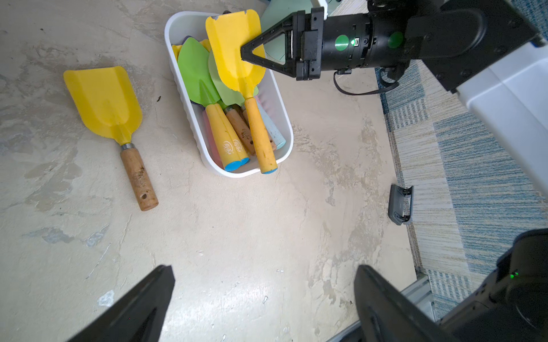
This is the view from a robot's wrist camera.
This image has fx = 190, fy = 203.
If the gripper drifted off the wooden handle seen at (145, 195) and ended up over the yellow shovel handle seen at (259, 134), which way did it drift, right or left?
right
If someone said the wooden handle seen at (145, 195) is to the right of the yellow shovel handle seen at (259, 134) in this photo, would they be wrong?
yes
